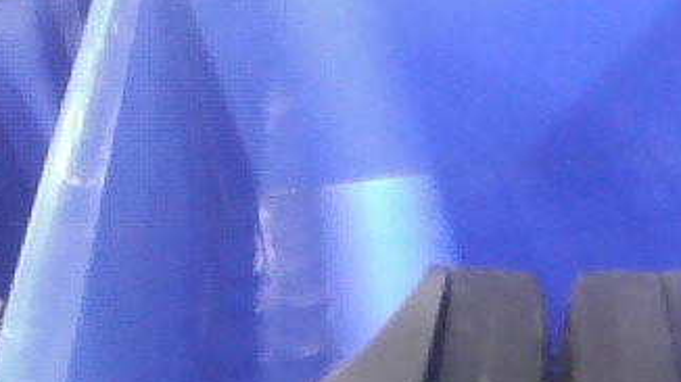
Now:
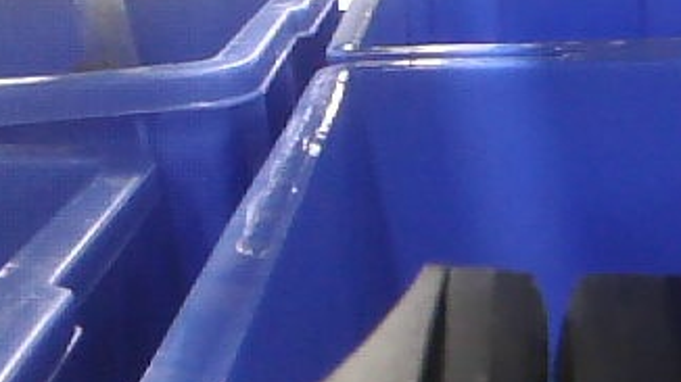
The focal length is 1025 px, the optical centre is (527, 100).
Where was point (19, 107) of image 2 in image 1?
out of view
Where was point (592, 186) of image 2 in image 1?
[409, 15]
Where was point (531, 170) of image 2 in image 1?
[350, 4]
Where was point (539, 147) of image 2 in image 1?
out of view
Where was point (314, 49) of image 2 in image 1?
out of view
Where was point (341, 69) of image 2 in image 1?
out of view
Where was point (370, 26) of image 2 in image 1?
out of view
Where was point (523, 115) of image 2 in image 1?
out of view
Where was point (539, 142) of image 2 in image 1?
out of view
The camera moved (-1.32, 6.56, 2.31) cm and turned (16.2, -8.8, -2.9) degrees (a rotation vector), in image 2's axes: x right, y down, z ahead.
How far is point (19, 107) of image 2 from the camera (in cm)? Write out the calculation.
In image 1: out of view, so can't triangulate
Estimated depth ≈ 39.1 cm
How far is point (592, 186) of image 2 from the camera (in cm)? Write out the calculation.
In image 1: (409, 15)
Lens distortion: small
Corrected for the turn = (409, 15) rotated by (-16.2, 8.8, 2.9) degrees = (564, 306)
Disparity in y = 306 - 186 = 120 px
Pixels from centre = 306 - 100 = 206 px
Depth = (focal length * move down - pixels from centre * move ahead) / disparity = (1025 * 6.56 - 206 * 2.31) / 120 = (6724 - 475.86) / 120 = 6248.14 / 120 = 52.1 cm
